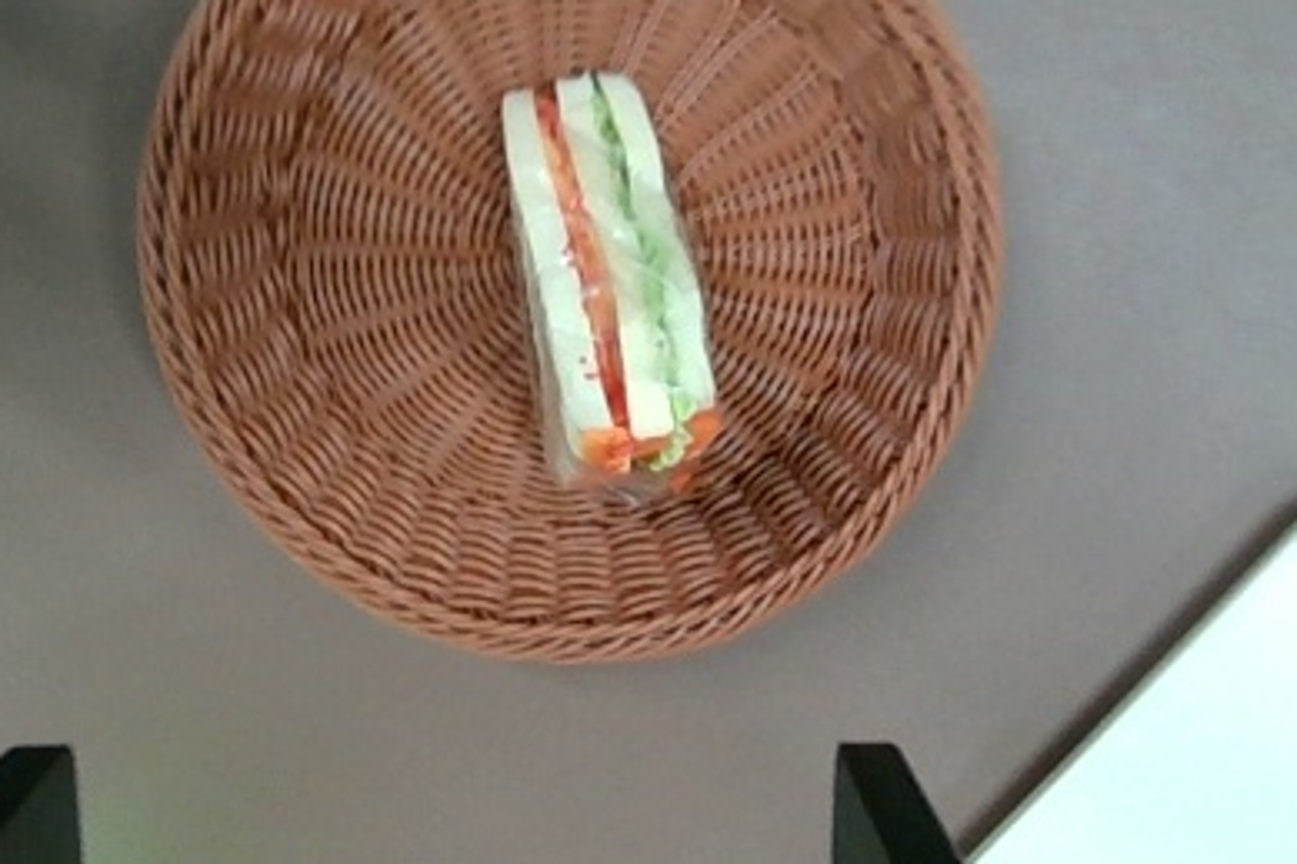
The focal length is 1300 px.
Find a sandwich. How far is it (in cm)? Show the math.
Location: (611, 268)
Edges: (532, 294), (693, 271)
Size in pixels = √((693 - 532)² + (294 - 271)²) = 163 px
Actual size ≈ 5.0 cm
Distance from the camera = focal length · actual size / size in pixels = 1300 · 5.0 / 163 = 39.9 cm
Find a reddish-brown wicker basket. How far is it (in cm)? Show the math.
Location: (328, 268)
Edges: (141, 231), (998, 231)
Size in pixels = 998 - 141 = 857 px
Actual size ≈ 29.1 cm
Distance from the camera = focal length · actual size / size in pixels = 1300 · 29.1 / 857 = 44.1 cm
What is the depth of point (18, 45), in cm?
48.7
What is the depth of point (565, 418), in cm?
38.0
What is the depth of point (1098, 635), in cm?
51.5
